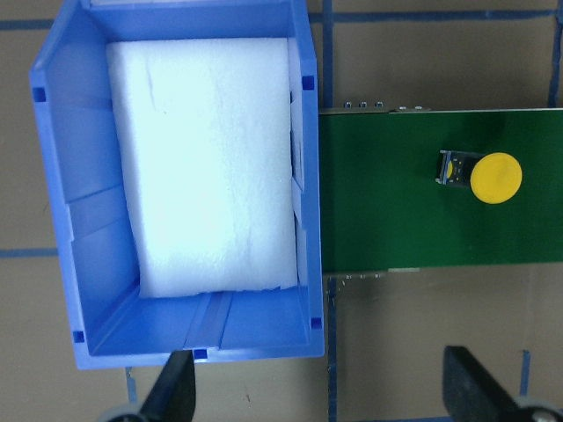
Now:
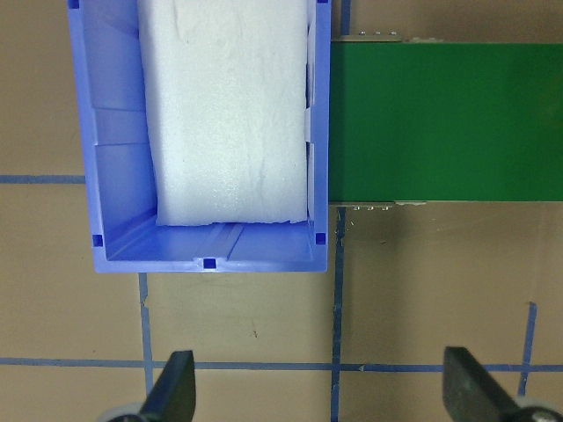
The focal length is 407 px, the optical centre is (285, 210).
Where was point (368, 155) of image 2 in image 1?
[358, 224]
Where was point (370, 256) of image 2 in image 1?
[363, 313]
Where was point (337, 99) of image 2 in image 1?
[324, 170]
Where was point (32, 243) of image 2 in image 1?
[7, 318]
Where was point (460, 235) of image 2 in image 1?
[452, 288]
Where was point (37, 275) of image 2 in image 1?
[13, 352]
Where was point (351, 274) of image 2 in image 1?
[344, 333]
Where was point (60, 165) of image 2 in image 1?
[33, 238]
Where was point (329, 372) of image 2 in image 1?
out of view
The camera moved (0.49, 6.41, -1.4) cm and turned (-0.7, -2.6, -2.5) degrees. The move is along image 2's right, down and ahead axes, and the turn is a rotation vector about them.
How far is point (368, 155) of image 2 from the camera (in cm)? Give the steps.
Match in image 1: (358, 224)
Lens distortion: small
Without the rotation = (358, 224) rotated by (0.7, 2.6, 2.5) degrees = (377, 223)
Shift in y = 223 − 155 = 68 px
Pixels from centre = 223 − 210 = 13 px
Depth = (focal length × move down − pixels from centre × move ahead) / shift = (407 × 6.41 − 13 × (-1.4)) / 68 = (2608.87 − (-18.2)) / 68 = 2627.07 / 68 = 38.6 cm
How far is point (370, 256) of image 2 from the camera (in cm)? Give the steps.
Match in image 1: (363, 313)
Lens distortion: small
Without the rotation = (363, 313) rotated by (0.7, 2.6, 2.5) degrees = (378, 312)
Shift in y = 312 − 256 = 56 px
Pixels from centre = 312 − 210 = 102 px
Depth = (focal length × move down − pixels from centre × move ahead) / shift = (407 × 6.41 − 102 × (-1.4)) / 56 = (2608.87 − (-142.8)) / 56 = 2751.67 / 56 = 49.1 cm
